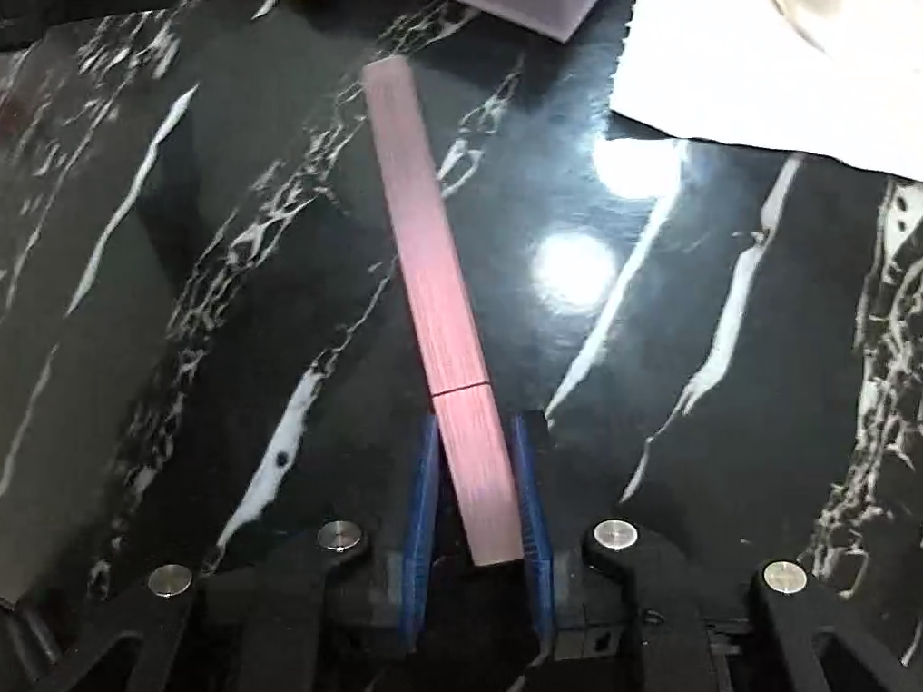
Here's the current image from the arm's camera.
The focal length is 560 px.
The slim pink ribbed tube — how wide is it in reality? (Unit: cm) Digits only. 1.5
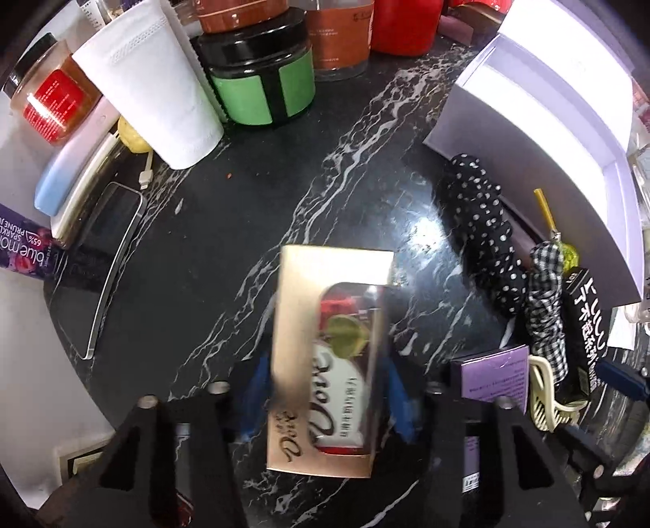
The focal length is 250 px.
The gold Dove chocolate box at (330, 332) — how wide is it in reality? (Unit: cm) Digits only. 4.3
